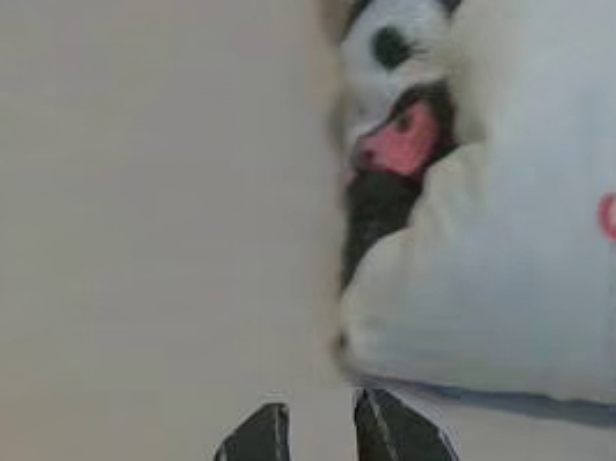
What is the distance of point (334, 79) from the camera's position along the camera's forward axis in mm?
496

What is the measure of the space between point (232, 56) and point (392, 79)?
14.6 cm

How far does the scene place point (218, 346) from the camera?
0.325 metres

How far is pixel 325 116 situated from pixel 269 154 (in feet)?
0.144

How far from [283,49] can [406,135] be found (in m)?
0.174

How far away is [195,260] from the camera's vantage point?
0.366 metres

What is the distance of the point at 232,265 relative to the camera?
0.363 m

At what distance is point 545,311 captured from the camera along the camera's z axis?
281 mm

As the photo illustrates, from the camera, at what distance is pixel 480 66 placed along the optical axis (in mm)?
307

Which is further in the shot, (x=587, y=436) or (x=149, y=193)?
(x=149, y=193)

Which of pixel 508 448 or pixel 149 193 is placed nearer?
pixel 508 448

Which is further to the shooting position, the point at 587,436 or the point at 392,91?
the point at 392,91

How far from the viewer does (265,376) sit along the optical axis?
12.30 inches

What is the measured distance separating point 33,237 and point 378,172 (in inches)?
5.56

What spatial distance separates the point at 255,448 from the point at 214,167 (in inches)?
13.06

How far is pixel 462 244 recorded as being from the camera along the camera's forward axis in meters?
0.284

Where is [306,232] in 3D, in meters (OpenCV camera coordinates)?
(-0.001, 0.001, 0.381)

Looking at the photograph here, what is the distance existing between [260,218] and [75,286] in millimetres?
81

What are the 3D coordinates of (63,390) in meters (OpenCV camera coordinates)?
(-0.081, 0.053, 0.307)

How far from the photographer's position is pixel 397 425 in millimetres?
94

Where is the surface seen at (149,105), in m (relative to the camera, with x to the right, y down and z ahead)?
(-0.080, -0.062, 0.472)
